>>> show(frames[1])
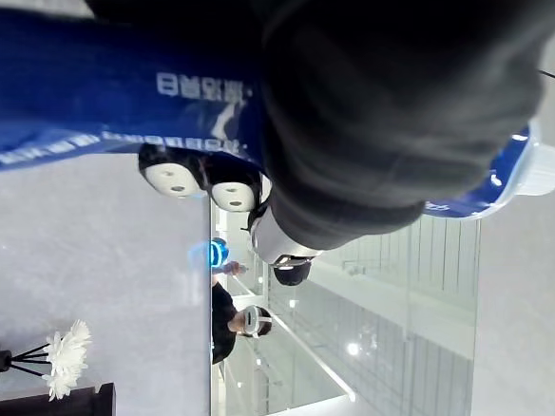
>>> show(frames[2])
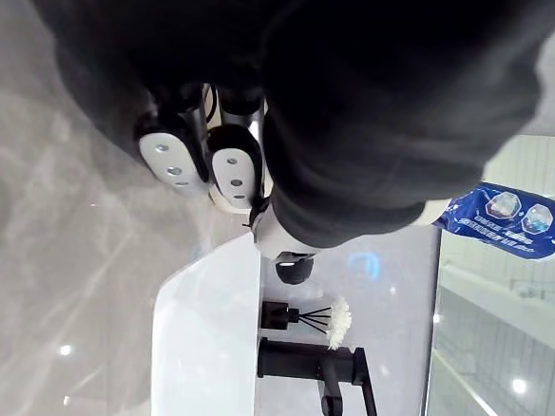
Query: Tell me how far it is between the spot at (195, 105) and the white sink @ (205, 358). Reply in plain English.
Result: Around 0.361 m.
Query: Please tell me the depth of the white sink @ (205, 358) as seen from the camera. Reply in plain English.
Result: It's 0.369 m away.
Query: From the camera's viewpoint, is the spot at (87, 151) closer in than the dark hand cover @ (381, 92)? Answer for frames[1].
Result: No
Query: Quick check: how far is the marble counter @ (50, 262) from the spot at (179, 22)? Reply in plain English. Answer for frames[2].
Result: Estimated: 0.054 m.
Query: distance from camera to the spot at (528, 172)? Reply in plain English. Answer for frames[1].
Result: I'd say 0.128 m.
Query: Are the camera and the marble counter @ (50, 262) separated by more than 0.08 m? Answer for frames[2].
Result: No
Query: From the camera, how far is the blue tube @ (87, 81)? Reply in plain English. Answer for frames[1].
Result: I'd say 0.070 m.
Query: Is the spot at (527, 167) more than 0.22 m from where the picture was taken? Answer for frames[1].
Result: No
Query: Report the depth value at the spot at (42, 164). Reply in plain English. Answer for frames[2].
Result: 0.081 m.
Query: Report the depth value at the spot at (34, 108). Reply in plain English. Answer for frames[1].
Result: I'd estimate 0.066 m.
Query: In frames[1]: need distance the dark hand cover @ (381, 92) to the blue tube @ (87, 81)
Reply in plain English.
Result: Looks like 0.066 m.
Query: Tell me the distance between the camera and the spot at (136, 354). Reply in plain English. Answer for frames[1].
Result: It's about 0.373 m away.
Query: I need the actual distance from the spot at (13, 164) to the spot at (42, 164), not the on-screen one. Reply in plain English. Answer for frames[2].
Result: approx 0.009 m
